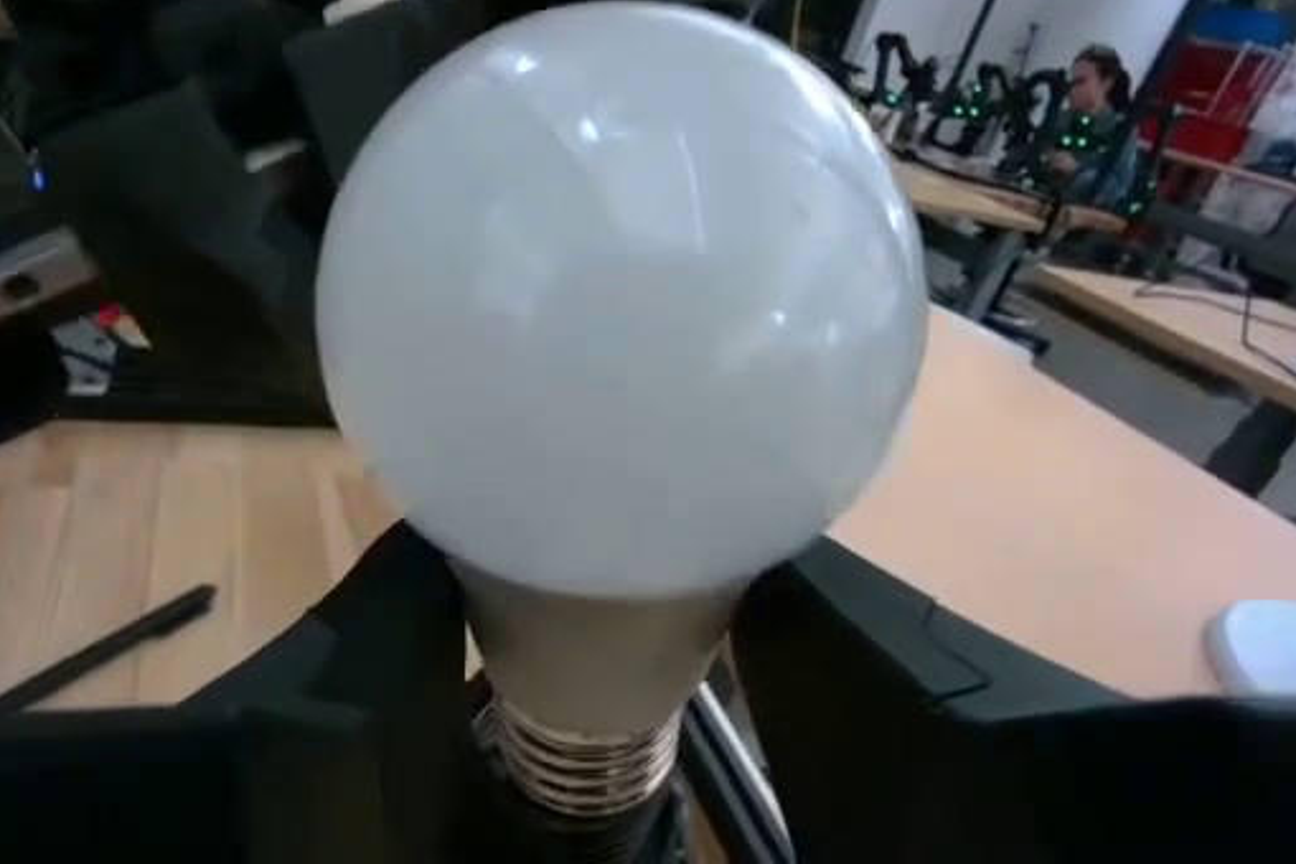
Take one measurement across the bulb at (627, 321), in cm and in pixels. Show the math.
Real size ≈ 5.5 cm
Edge pixels: (486, 34), (752, 574)
Size in pixels = √((752 - 486)² + (574 - 34)²) = 602 px
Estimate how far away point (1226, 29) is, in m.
4.984
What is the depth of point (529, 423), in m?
0.070
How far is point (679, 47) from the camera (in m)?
0.071
